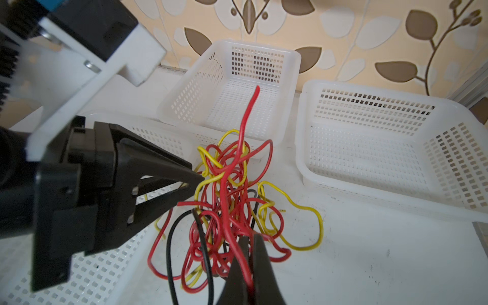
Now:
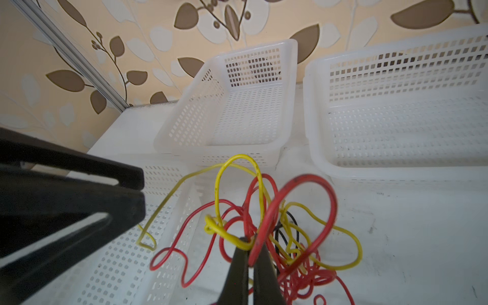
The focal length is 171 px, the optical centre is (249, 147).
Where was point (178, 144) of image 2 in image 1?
[177, 117]
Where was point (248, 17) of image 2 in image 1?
[264, 18]
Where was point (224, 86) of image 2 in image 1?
[225, 71]
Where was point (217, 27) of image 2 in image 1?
[234, 14]
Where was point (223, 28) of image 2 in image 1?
[238, 17]
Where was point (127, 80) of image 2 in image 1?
hidden
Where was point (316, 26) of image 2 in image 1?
[319, 48]
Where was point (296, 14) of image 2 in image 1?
[307, 32]
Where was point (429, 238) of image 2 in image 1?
[356, 233]
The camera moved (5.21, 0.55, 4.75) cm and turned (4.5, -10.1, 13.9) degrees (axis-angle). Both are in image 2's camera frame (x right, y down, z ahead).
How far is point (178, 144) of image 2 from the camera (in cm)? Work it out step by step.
In image 1: (177, 117)
Lens distortion: small
Without the rotation = (177, 117) rotated by (-4.5, 10.1, -13.9) degrees = (207, 145)
Parallax in x = 207 - 178 = 29 px
Pixels from centre = 207 - 249 = -42 px
Depth = (focal length * move right - pixels from centre * move ahead) / parallax = (171 * 5.21 - (-42) * 4.75) / 29 = (890.91 - (-199.5)) / 29 = 1090.41 / 29 = 37.6 cm
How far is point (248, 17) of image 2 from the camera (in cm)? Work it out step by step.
In image 1: (264, 18)
Lens distortion: small, but non-square pixels can throw off triangulation
Depth by eye ≈ 43.3 cm
